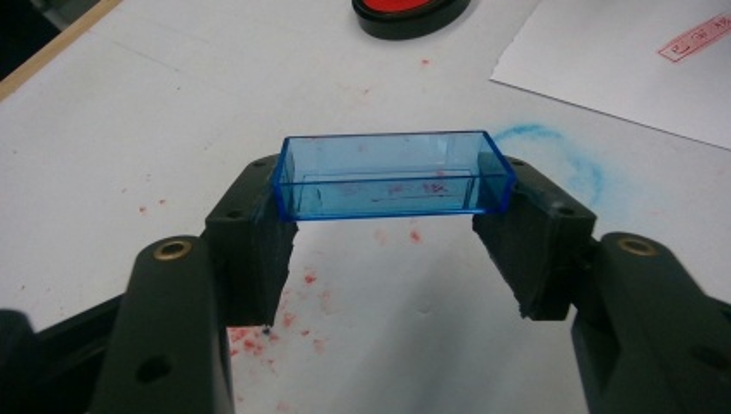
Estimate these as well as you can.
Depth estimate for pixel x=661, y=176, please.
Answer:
13.3 cm
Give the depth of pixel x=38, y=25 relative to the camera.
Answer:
123.9 cm
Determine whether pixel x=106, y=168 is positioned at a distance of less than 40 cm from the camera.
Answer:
yes
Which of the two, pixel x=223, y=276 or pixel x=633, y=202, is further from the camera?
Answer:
pixel x=633, y=202
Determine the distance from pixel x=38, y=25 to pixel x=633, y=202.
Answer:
173.0 cm
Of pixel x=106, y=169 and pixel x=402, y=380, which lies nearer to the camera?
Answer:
pixel x=402, y=380
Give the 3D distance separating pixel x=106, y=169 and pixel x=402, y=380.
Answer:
21.0 cm
